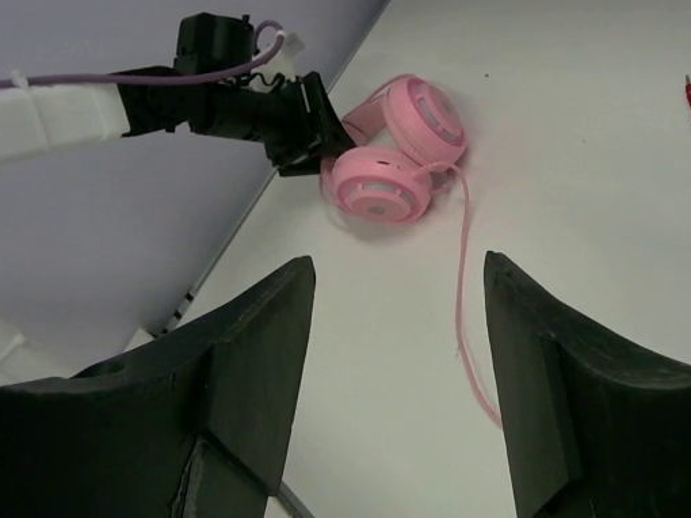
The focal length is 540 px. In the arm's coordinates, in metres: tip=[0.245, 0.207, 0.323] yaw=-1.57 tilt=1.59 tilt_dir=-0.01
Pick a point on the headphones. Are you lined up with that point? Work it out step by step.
Headphones: at (380, 185)
Going straight down, the gripper lands at: (663, 484)
Gap right in the picture ≈ -0.170 m
Gap up in the picture ≈ 0.272 m
Picture right, in the arm's axes = (cos(yaw), sin(yaw)) = (cos(-1.57), sin(-1.57)) = (0.001, -1.000)
Picture up, in the arm's axes = (-sin(yaw), cos(yaw)) = (1.000, 0.001)
Move = gap right × picture right + gap up × picture up = -0.170 × (0.001, -1.000) + 0.272 × (1.000, 0.001) = (0.272, 0.170) m
Goal = tip + move = (0.245, 0.207) + (0.272, 0.170) = (0.517, 0.377) m
Length of the move = √(0.272² + 0.170²) = 0.321 m
Lined up (within 0.02 m)? 0.321 ≥ 0.02, so no
